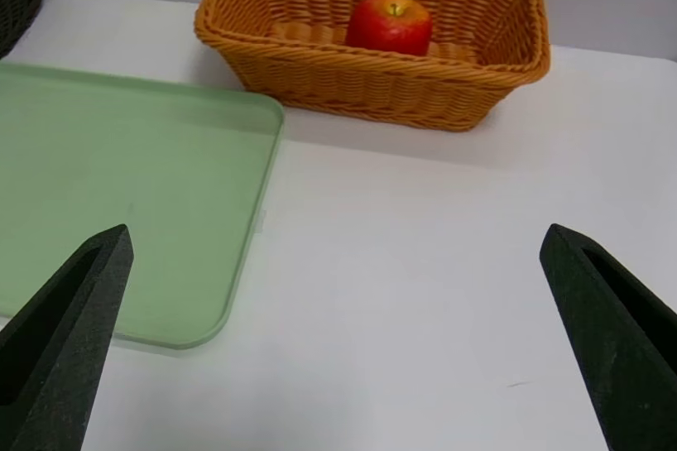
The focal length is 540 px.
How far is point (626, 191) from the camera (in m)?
0.455
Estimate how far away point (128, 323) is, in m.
0.381
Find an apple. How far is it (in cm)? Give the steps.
Position in the image: (389, 21)
Opposite edges: (350, 16), (432, 28)
Apparent size = √((432 − 350)² + (28 − 16)²) = 83 px
True size ≈ 7.2 cm
Distance = focal length × true size ÷ apparent size = 540 × 7.2 ÷ 83 = 46.8 cm
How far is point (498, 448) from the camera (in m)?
0.334
